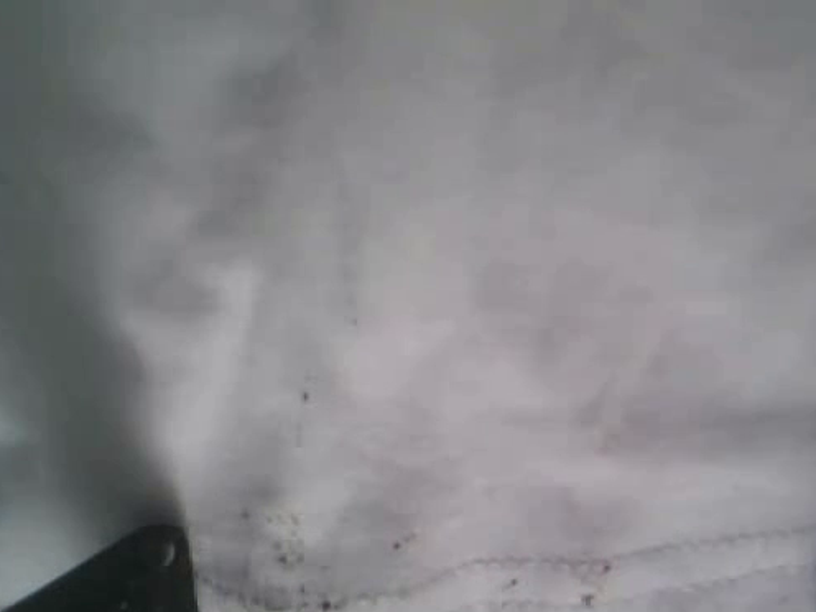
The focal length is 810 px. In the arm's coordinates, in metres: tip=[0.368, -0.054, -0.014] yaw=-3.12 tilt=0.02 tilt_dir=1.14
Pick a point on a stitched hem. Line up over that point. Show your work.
Stitched hem: at (519, 604)
Spot straight below the gripper: (509, 581)
Error right in the picture ≈ 0.002 m
Error up in the picture ≈ -0.002 m
Picture right, in the arm's axes = (cos(yaw), sin(yaw)) = (cos(-3.12), sin(-3.12)) = (-1.000, -0.022)
Picture up, in the arm's axes = (-sin(yaw), cos(yaw)) = (0.022, -1.000)
Move = error right × picture right + error up × picture up = 0.002 × (-1.000, -0.022) + (-0.002) × (0.022, -1.000) = (-0.002, 0.002) m
Goal = tip + move = (0.368, -0.054) + (-0.002, 0.002) = (0.366, -0.052) m
Length of the move = √((-0.002)² + 0.002²) = 0.003 m
Lined up before the move (within 0.02 m)? 0.003 < 0.02, so yes
